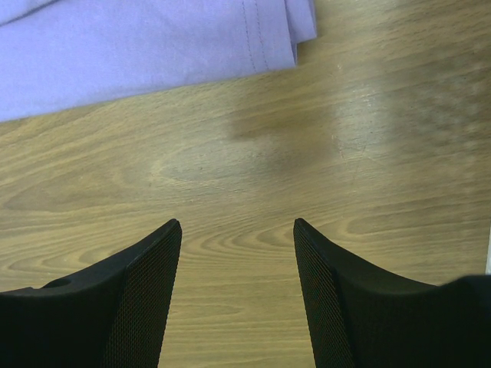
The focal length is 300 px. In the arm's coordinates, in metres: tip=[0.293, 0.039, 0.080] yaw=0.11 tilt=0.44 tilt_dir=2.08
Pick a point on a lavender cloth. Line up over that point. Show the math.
Lavender cloth: at (75, 53)
Spot straight below the gripper: (255, 174)
Gap right in the image: about -0.107 m
Gap up in the image: about 0.076 m
Image right, in the arm's axes = (cos(yaw), sin(yaw)) = (cos(0.11), sin(0.11)) = (0.994, 0.110)
Image up, in the arm's axes = (-sin(yaw), cos(yaw)) = (-0.110, 0.994)
Move = gap right * image right + gap up * image up = -0.107 * (0.994, 0.110) + 0.076 * (-0.110, 0.994) = (-0.115, 0.064) m
New position = tip + move = (0.293, 0.039) + (-0.115, 0.064) = (0.178, 0.103) m
Length of the move = sqrt((-0.115)^2 + 0.064^2) = 0.132 m
Already lined up (within 0.02 m)? 0.132 >= 0.02, so no
